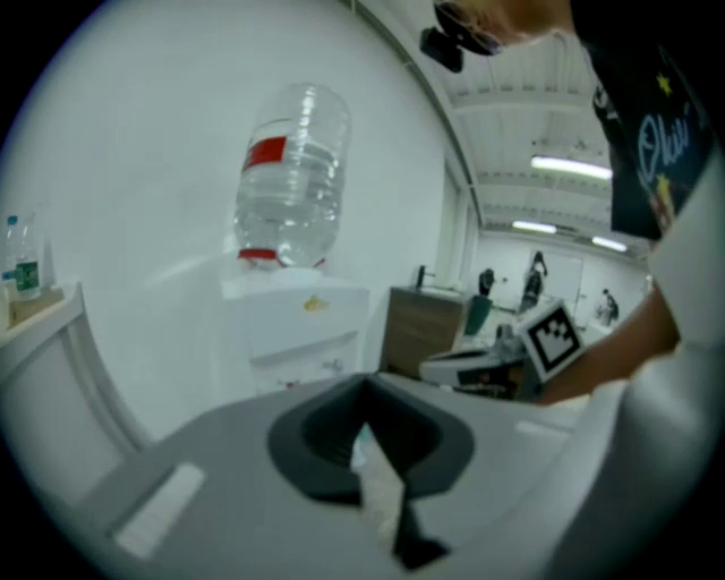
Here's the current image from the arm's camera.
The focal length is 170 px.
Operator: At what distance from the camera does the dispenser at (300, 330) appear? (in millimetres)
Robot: That's 273 mm.
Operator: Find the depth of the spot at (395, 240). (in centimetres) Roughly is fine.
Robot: That's 110 cm.
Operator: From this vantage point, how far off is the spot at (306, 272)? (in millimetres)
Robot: I'd estimate 349 mm.
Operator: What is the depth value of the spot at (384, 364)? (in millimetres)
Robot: About 1303 mm from the camera.
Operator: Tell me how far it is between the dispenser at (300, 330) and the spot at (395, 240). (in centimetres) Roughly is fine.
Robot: My estimate is 96 cm.
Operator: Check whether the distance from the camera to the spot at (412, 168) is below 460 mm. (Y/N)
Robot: N
